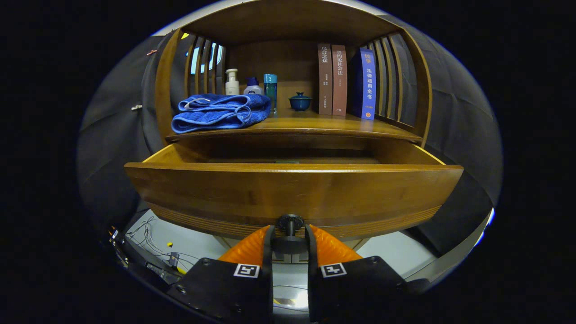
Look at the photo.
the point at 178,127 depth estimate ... 21.3 cm
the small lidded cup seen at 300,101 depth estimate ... 38.5 cm
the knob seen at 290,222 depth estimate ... 13.3 cm
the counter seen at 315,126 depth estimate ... 22.2 cm
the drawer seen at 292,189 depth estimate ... 12.4 cm
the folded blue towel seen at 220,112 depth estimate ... 20.7 cm
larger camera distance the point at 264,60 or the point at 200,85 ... the point at 264,60
